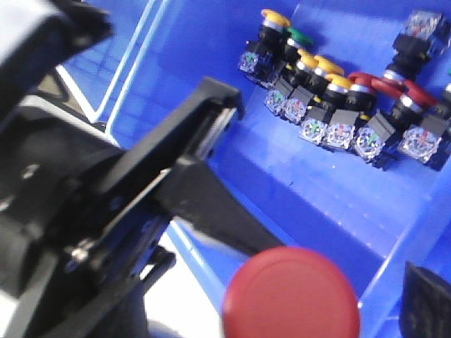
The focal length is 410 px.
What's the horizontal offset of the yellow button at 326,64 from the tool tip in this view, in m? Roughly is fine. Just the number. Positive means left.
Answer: -0.06
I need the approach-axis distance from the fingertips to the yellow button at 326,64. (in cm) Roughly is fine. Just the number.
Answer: 36
